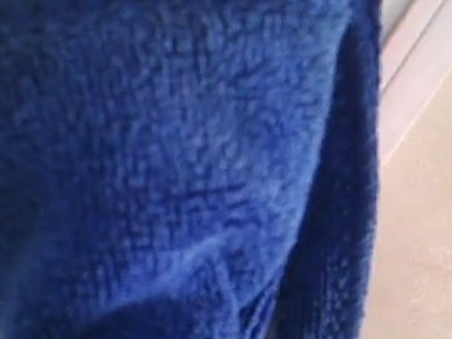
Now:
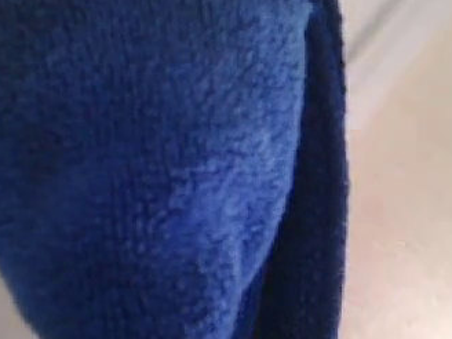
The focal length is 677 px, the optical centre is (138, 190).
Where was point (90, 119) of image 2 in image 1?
moved
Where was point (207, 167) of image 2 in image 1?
moved
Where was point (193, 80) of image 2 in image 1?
moved
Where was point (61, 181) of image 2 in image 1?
moved
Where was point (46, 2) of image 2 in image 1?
moved
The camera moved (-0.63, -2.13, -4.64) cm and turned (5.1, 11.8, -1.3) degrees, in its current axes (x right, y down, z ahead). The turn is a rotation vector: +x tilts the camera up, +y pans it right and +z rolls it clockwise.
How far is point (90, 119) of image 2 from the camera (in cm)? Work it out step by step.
Match in image 1: it moved, so can't triangulate
Estimated depth ≈ 9.0 cm
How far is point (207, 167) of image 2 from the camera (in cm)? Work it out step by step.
Match in image 1: it moved, so can't triangulate
Estimated depth ≈ 9.1 cm
